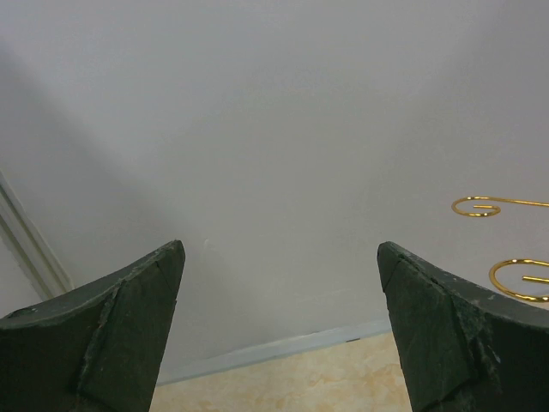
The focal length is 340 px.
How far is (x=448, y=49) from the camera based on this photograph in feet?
1.535

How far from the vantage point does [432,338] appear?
9.5 cm

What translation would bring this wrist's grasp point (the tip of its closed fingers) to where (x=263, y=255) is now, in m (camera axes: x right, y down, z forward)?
(-0.027, 0.065, 0.429)

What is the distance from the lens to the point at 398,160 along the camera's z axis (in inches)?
20.76

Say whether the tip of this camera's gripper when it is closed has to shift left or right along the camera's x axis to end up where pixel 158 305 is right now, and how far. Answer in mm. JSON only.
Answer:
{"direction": "left", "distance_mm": 44}

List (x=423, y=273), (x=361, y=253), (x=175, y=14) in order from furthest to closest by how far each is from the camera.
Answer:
(x=361, y=253)
(x=175, y=14)
(x=423, y=273)

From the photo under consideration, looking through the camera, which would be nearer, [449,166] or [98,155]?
[98,155]

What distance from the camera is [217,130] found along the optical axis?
0.494 meters

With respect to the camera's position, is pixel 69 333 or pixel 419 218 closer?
pixel 69 333

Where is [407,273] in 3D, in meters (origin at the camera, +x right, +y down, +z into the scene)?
(0.044, 0.023, 0.115)

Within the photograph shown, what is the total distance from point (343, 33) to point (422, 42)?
0.370ft

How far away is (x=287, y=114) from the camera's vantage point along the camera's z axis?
490 mm

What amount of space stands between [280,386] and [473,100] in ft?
1.804

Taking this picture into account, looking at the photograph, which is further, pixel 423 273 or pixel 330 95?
pixel 330 95

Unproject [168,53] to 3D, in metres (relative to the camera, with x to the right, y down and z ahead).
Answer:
(-0.149, -0.206, 0.448)

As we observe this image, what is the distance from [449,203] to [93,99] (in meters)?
0.574

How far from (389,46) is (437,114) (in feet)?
0.414

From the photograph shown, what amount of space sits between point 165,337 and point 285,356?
0.547 m

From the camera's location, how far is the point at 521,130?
20.41 inches

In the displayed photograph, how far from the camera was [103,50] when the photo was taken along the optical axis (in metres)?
0.441

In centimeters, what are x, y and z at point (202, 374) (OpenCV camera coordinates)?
(-14.4, 31.7, 62.8)

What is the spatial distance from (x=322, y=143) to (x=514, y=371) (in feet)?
1.528

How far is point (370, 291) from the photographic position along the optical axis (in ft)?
2.030

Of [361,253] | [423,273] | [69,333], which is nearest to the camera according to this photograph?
[69,333]

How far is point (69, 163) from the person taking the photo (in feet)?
1.633

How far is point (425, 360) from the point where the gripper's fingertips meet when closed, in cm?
7.1

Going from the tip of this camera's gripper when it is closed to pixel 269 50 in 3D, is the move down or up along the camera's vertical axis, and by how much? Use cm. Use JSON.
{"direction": "up", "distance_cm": 23.2}
